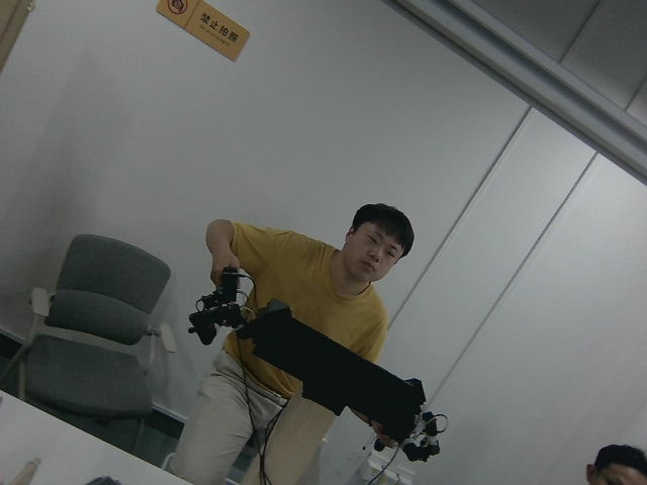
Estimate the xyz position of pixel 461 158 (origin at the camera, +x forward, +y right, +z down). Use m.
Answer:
(2.349, 0.686, -0.435)

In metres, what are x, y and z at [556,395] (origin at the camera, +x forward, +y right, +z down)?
(2.585, 1.279, 0.829)

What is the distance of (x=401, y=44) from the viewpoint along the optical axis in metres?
2.267

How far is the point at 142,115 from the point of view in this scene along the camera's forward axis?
2.277 m

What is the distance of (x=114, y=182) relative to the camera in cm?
233.0

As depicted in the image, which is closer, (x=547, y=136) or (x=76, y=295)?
(x=76, y=295)

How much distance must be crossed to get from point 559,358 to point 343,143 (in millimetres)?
1643

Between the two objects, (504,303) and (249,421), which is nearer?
(249,421)

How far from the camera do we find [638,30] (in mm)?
2309

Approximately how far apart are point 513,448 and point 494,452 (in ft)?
0.346

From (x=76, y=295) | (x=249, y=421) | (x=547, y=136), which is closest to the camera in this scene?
(x=249, y=421)

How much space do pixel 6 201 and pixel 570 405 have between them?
315.3 cm

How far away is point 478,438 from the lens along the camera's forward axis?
259.5cm

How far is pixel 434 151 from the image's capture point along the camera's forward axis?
7.670ft

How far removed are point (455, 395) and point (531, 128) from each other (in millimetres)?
1446

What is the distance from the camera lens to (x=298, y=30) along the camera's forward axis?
2.244 metres

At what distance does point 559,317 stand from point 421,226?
36.03 inches

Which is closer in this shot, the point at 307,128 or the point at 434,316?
the point at 307,128

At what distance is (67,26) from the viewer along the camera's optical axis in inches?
86.35

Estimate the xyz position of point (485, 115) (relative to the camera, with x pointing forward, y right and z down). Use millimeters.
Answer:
(2325, 799, -641)

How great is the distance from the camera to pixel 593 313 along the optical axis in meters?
2.525

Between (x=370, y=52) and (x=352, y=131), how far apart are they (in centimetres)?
38.6

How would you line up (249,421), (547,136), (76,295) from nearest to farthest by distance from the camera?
(249,421), (76,295), (547,136)
